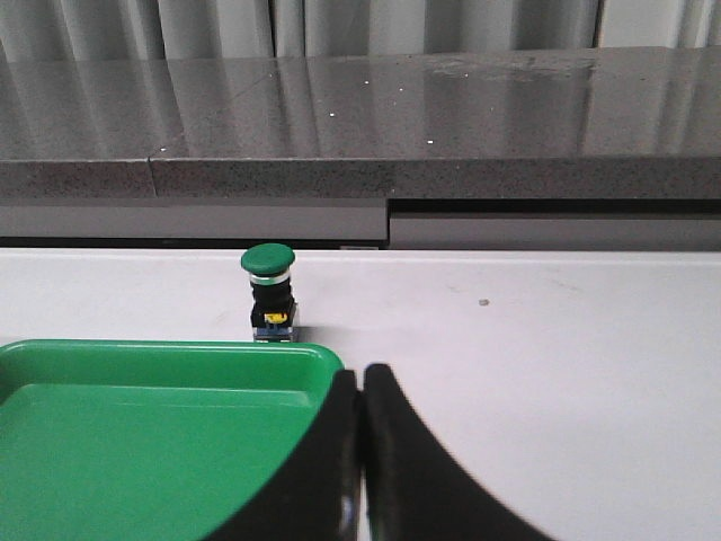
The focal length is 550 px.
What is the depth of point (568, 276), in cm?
49.7
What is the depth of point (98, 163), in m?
0.53
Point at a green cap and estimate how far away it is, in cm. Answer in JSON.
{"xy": [266, 259], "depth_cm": 38.9}
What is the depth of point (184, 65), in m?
0.96
